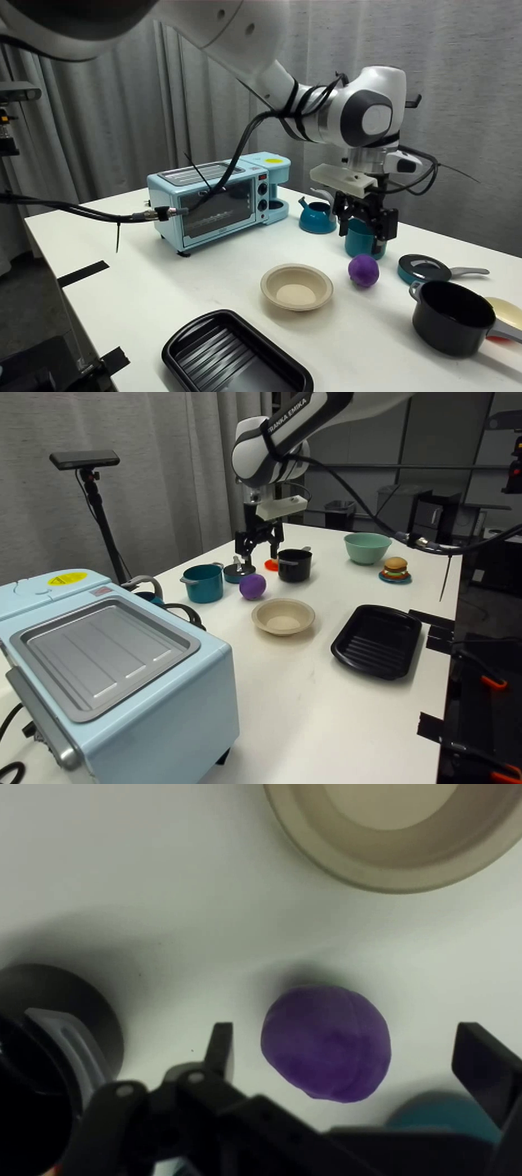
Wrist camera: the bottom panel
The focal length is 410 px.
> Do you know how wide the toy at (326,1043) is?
7.5 centimetres
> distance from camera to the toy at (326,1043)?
22.0 centimetres
